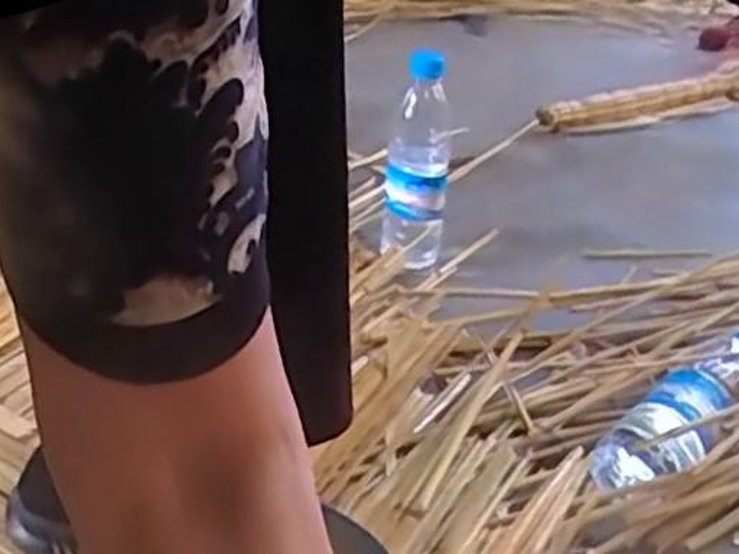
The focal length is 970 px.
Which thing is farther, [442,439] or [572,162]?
[572,162]

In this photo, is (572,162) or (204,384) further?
(572,162)

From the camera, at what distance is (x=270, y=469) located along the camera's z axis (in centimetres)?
28.8

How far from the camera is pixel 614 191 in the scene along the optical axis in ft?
4.250

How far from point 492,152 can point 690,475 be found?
694 millimetres

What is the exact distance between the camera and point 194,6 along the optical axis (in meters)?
0.221

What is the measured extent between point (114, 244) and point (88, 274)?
0.036 ft

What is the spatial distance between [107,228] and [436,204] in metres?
0.761

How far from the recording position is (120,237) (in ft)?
0.769

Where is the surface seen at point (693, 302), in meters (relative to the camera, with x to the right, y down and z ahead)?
(0.340, 0.027, 1.017)

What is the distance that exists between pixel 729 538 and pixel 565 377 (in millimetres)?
197

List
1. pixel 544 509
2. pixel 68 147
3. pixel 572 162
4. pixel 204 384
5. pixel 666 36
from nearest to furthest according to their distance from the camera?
pixel 68 147
pixel 204 384
pixel 544 509
pixel 572 162
pixel 666 36

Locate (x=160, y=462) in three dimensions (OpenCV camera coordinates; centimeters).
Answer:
(-6.0, 5.4, 28.2)

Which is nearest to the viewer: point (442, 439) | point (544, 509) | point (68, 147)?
point (68, 147)

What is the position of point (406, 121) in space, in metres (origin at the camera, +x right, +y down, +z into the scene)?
(0.038, -0.159, 0.993)

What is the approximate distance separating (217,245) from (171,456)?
71 mm

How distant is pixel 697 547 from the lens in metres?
0.683

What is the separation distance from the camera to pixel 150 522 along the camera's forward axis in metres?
0.283

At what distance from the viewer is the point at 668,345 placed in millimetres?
879

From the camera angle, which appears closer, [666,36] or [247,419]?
[247,419]

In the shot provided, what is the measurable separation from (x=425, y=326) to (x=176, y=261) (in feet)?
1.896

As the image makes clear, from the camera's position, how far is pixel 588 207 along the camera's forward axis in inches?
48.95

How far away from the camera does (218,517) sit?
0.283 m
